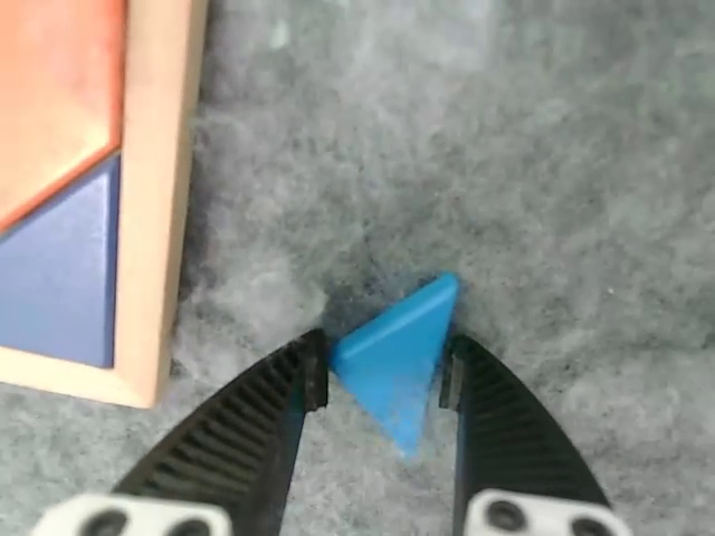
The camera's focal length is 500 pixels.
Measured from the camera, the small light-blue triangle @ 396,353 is 4.4 inches away.
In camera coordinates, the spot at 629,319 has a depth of 4.5 inches.
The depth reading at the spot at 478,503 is 2.9 inches.
